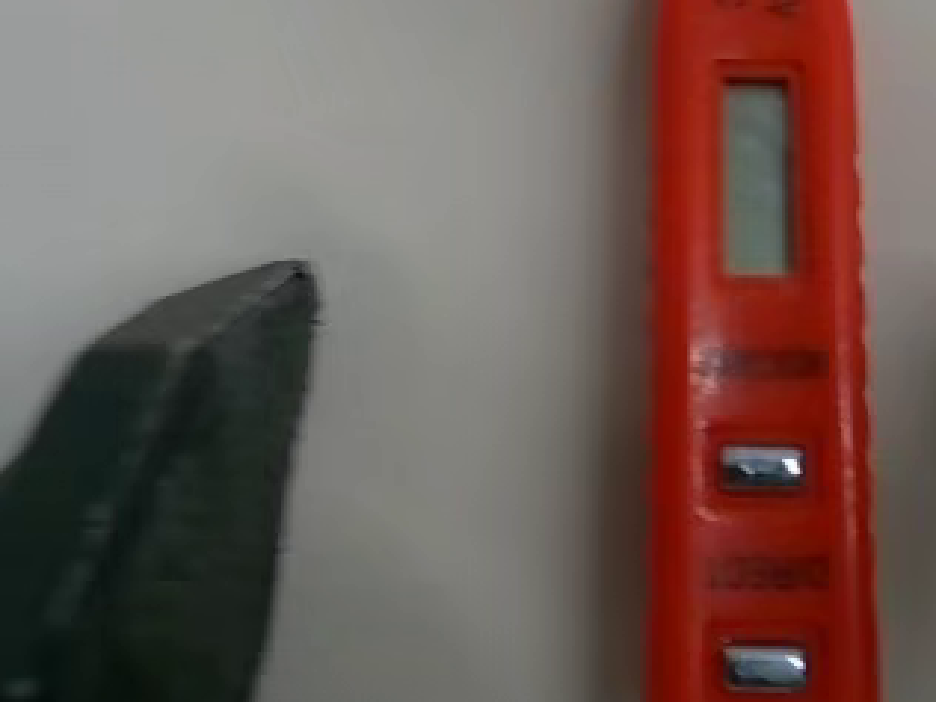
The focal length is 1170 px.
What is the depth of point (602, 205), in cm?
10.1
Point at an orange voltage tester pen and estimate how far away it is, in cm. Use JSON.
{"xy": [768, 217], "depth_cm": 9.5}
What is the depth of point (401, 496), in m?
0.094
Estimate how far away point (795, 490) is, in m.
0.090
